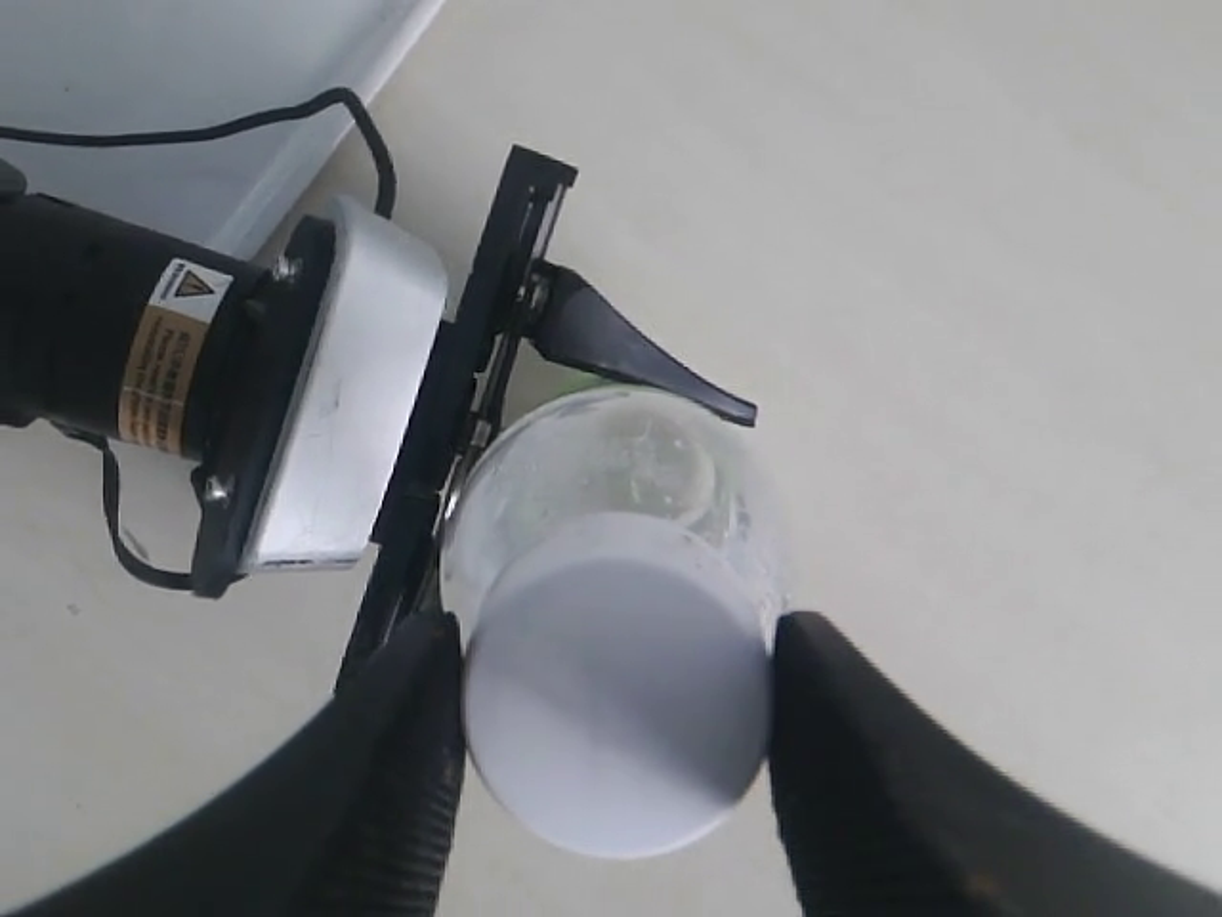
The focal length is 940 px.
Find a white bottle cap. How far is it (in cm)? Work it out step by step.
Pixel: (631, 619)
Endpoints: (466, 685), (770, 685)
Size in pixels = 770 - 466 = 304 px
True size ≈ 3.3 cm
Depth = focal length * true size / size in pixels = 940 * 3.3 / 304 = 10.2 cm
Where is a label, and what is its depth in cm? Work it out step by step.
Pixel: (188, 295)
Endpoints: (142, 443), (196, 264)
Size in pixels = sqrt((196 - 142)^2 + (443 - 264)^2) = 187 px
True size ≈ 4.8 cm
Depth = focal length * true size / size in pixels = 940 * 4.8 / 187 = 24.1 cm
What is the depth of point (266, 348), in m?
0.189
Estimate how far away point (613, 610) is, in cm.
10.3
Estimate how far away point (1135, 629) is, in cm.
34.8
